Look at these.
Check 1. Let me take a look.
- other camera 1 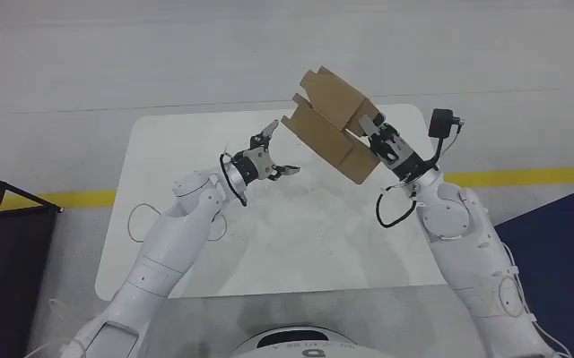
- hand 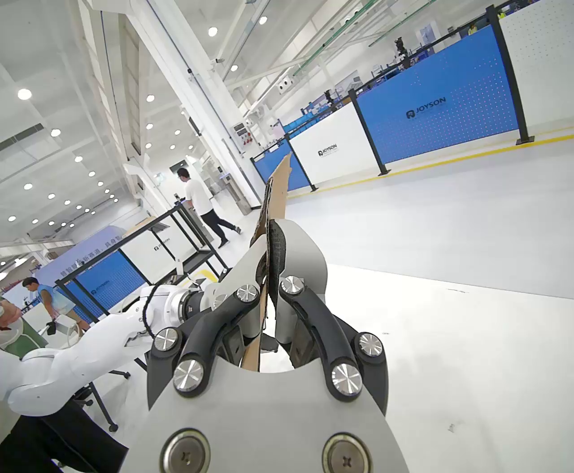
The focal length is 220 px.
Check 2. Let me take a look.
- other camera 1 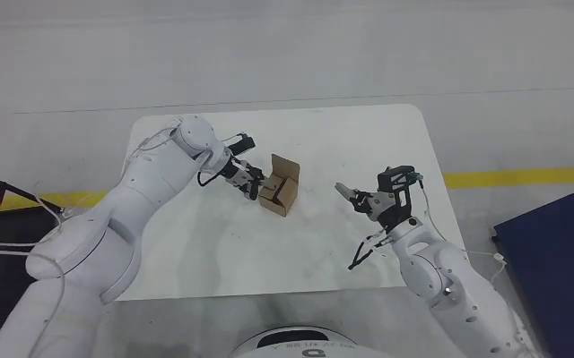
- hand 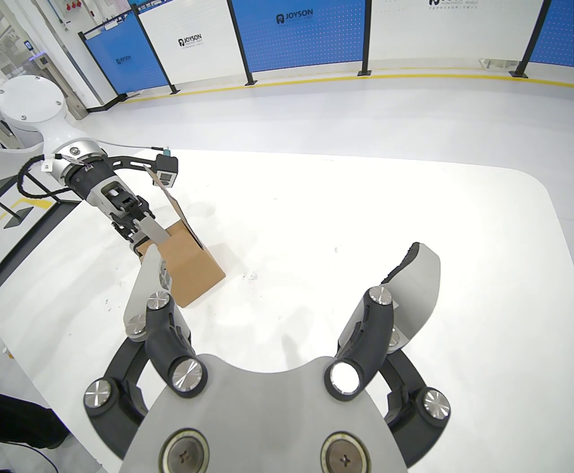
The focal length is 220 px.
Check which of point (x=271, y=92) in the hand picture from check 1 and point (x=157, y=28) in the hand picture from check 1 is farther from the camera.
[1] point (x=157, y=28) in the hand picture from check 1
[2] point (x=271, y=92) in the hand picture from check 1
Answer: [2]
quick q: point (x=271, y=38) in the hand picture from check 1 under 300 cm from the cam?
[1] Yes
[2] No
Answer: [2]
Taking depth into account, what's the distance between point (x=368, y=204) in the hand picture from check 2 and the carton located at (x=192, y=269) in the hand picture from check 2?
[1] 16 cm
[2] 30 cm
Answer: [2]
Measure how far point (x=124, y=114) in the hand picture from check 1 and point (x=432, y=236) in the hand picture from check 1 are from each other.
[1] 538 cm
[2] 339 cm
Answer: [1]
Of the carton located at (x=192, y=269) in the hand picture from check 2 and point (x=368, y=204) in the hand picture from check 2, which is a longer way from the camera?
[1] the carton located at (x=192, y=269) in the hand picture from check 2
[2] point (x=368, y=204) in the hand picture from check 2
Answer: [2]
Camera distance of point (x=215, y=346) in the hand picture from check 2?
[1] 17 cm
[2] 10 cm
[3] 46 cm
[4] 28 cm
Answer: [4]
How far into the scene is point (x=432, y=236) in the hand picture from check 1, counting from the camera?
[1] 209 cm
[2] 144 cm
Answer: [2]
